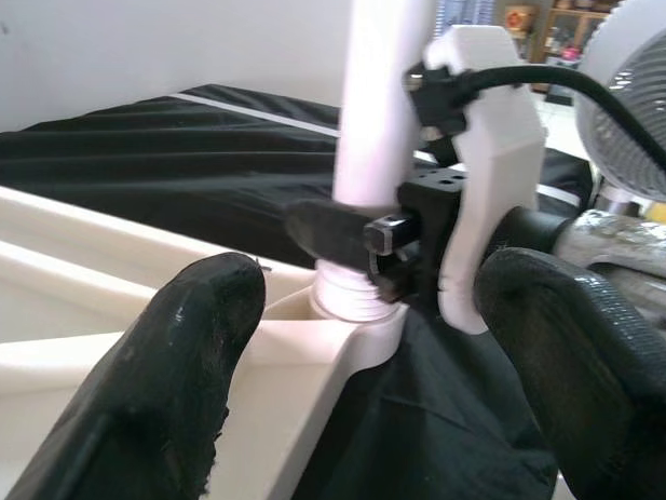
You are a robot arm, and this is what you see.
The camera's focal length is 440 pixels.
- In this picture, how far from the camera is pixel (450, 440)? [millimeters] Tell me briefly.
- The distance from the camera to pixel (450, 440) is 212 millimetres.
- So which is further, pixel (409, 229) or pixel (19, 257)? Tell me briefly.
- As for pixel (409, 229) and pixel (19, 257), the farther away is pixel (19, 257).
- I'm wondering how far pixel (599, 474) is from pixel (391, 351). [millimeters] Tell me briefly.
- The straight-line distance between pixel (391, 351) and pixel (599, 474) is 189 millimetres.
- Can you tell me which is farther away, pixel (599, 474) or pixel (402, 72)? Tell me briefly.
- Between pixel (599, 474) and pixel (402, 72), the greater distance from the camera belongs to pixel (402, 72).
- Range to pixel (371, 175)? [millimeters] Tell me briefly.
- In this image, the depth of pixel (371, 175) is roughly 181 millimetres.
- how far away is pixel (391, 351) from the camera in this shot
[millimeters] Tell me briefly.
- The range from the camera to pixel (391, 351) is 250 millimetres.
